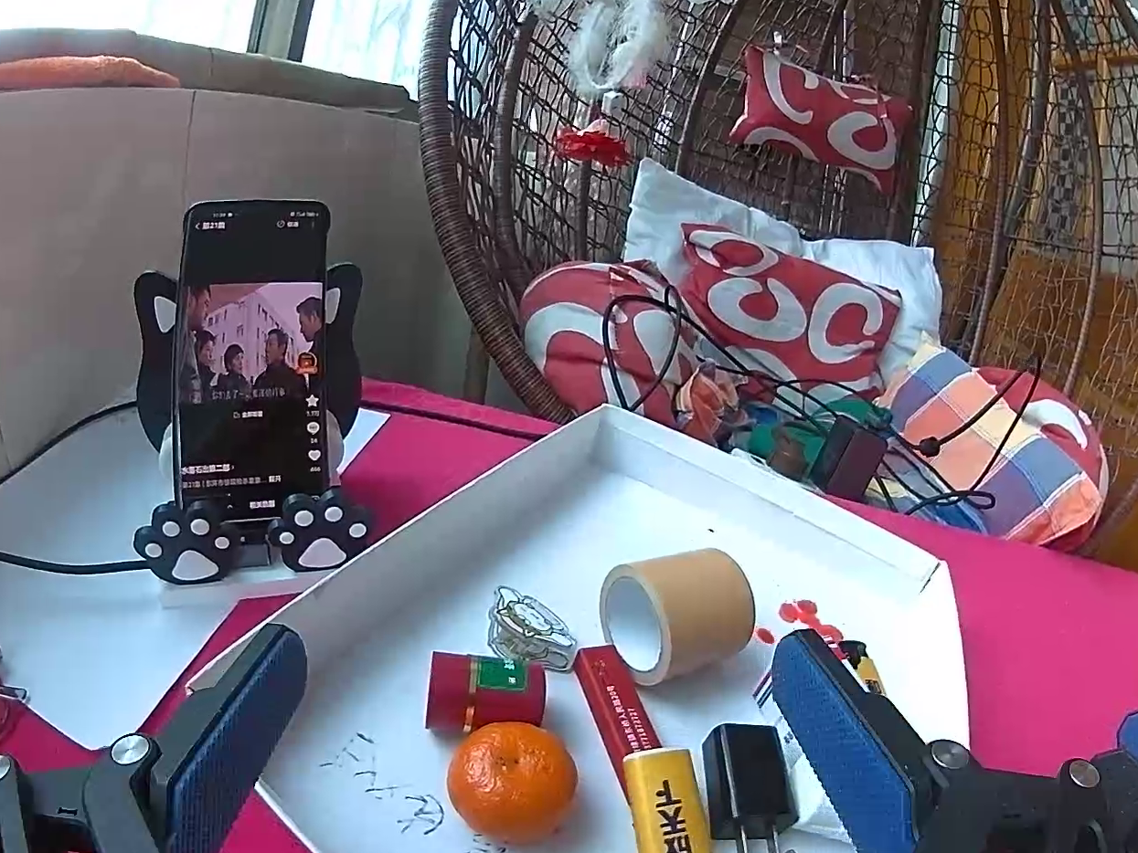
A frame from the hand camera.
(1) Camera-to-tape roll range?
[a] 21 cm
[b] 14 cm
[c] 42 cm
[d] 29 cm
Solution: [a] 21 cm
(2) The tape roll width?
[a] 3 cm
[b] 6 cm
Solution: [b] 6 cm
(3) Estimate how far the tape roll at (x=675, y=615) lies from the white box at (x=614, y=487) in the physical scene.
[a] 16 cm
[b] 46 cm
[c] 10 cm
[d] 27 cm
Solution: [a] 16 cm
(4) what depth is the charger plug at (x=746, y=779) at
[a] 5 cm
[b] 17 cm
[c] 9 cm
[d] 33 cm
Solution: [b] 17 cm
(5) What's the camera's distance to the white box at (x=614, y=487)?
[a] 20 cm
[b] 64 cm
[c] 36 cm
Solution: [c] 36 cm
